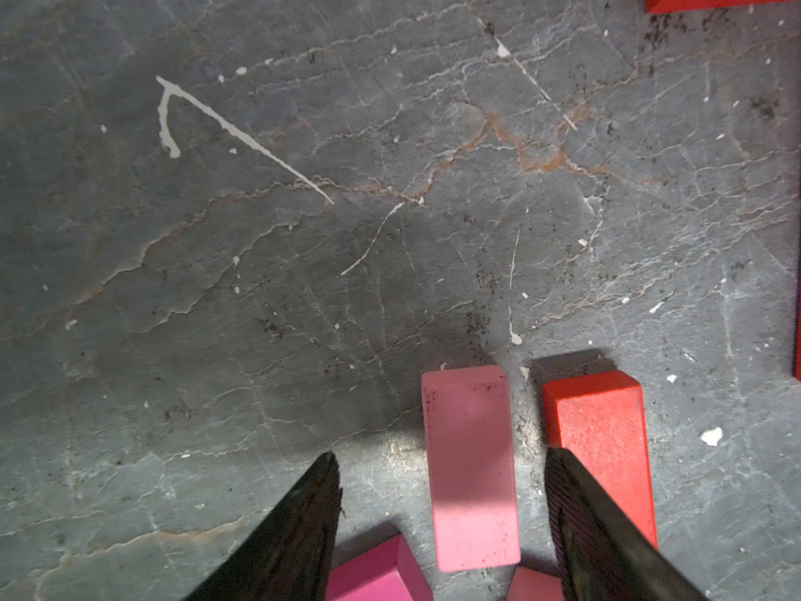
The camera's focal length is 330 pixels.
fingertip offset to the red block near (593, 405)	right: 4.9 centimetres, up: 0.7 centimetres, forward: 1.9 centimetres
claw tip to the pink block near (466, 409) distance	2.0 centimetres
